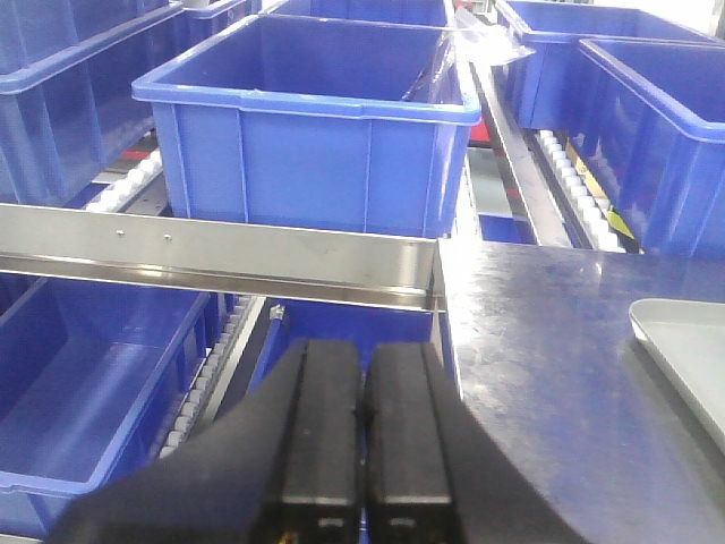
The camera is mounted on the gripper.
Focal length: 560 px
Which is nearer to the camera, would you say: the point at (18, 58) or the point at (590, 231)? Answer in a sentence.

That's the point at (18, 58).

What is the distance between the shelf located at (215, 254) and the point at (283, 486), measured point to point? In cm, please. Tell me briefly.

roughly 60.0 centimetres

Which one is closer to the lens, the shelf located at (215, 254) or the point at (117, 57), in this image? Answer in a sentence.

The shelf located at (215, 254) is nearer the lens.

